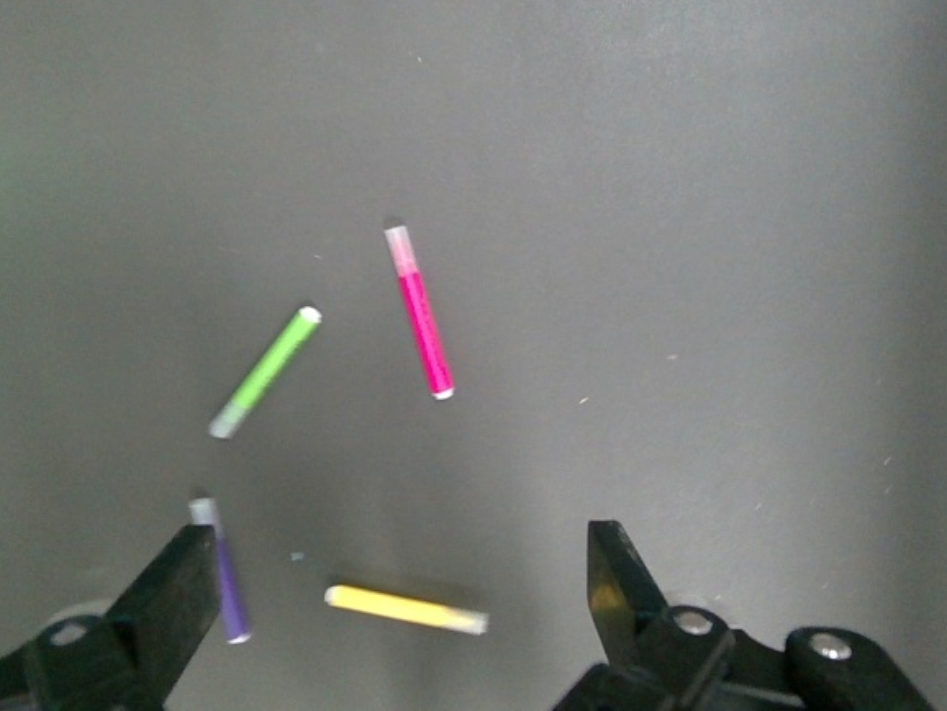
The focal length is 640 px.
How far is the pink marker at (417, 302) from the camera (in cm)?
48.0
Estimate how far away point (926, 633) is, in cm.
48.5
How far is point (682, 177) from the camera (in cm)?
43.8
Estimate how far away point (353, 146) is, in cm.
45.9
